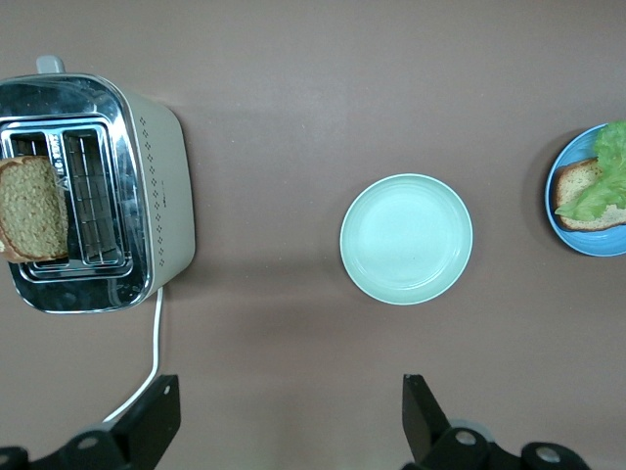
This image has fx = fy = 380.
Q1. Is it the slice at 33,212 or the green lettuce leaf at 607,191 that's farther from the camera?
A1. The green lettuce leaf

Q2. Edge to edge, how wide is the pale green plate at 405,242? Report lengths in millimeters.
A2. Around 198 millimeters

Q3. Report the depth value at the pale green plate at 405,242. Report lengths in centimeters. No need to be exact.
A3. Around 58 centimeters

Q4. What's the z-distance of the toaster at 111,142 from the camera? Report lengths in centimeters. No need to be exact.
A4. Around 38 centimeters

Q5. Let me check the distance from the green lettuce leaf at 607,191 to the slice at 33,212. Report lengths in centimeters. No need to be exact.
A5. Around 72 centimeters

